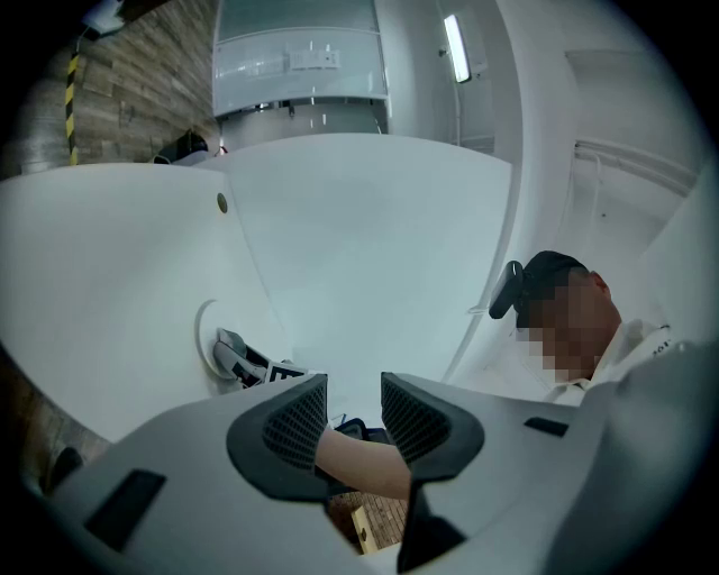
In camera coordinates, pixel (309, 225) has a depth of 21.0 in.
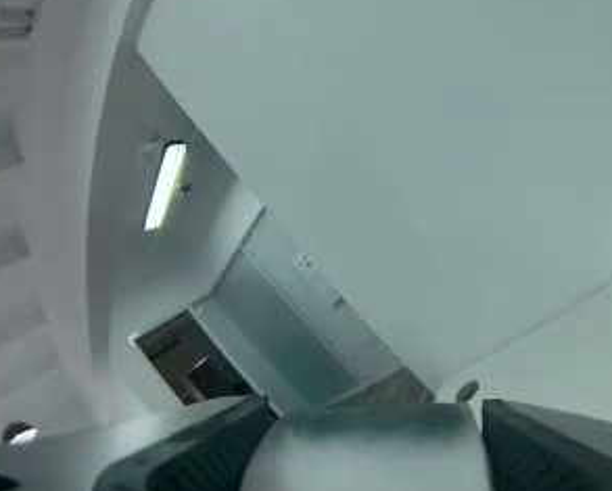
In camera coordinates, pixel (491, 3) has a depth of 13.8 in.
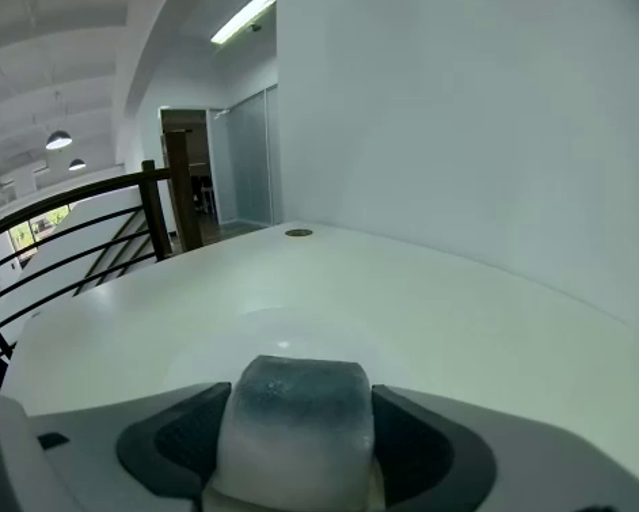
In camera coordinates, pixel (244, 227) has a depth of 161.8 in.
